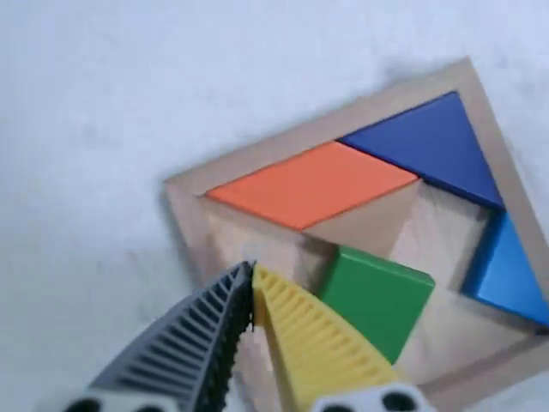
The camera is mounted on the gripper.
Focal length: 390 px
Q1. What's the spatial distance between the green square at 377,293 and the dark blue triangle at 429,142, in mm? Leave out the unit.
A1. 57

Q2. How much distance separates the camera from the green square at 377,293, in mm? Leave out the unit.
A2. 134

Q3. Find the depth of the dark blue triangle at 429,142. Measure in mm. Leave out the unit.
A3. 139

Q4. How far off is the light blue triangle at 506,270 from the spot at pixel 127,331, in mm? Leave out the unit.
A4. 141

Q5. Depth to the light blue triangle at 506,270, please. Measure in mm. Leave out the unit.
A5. 140

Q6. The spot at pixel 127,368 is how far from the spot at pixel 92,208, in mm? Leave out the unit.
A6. 83

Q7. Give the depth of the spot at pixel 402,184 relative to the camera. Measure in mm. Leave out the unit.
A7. 138

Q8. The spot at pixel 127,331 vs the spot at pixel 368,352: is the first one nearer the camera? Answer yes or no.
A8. No.

